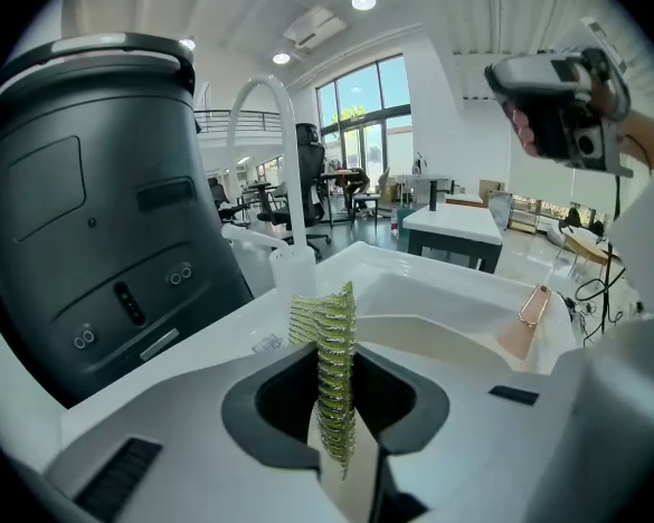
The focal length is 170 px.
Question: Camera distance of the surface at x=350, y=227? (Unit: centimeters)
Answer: About 230.4 centimeters from the camera.

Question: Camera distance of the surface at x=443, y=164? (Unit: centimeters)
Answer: About 285.7 centimeters from the camera.

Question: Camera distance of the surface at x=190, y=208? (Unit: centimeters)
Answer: About 28.9 centimeters from the camera.

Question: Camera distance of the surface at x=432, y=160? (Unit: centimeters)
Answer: About 298.6 centimeters from the camera.

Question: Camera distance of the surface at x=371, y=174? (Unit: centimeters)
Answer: About 465.0 centimeters from the camera.

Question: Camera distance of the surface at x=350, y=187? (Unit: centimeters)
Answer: About 234.1 centimeters from the camera.

